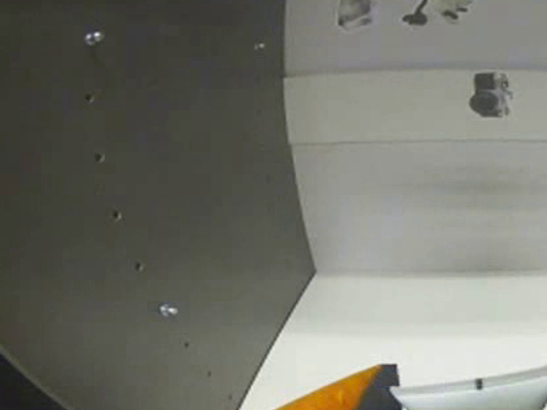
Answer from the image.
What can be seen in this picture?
It looks like a close view inside a cabinet or shelf unit, with a dark side panel on the left, pale surfaces on the right and some small items near the top.
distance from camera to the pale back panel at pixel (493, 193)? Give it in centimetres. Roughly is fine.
Around 37 centimetres
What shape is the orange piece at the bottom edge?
It is a wedge that slopes and narrows toward the left.
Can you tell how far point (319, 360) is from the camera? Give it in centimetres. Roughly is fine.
Around 32 centimetres
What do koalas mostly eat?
eucalyptus leaves
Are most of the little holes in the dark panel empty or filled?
mostly empty
